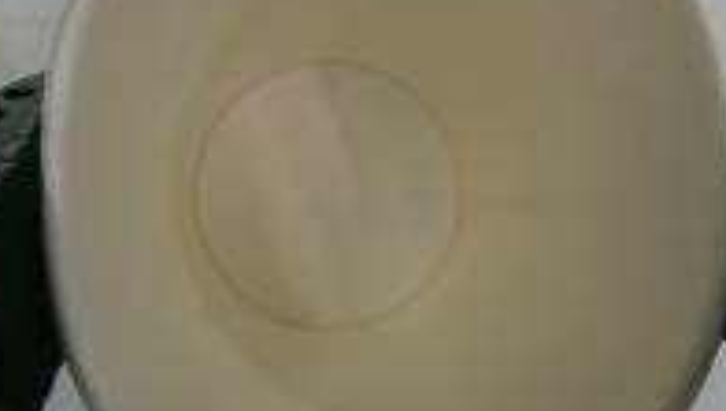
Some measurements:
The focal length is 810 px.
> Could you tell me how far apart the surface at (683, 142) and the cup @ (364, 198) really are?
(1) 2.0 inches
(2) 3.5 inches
(1)
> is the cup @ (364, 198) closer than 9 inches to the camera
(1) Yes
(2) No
(1)
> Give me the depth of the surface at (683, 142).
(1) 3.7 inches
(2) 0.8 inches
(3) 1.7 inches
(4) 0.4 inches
(1)
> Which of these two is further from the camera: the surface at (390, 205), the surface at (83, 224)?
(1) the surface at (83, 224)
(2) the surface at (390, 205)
(2)
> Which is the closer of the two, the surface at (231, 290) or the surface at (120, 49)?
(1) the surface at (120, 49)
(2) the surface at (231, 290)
(1)
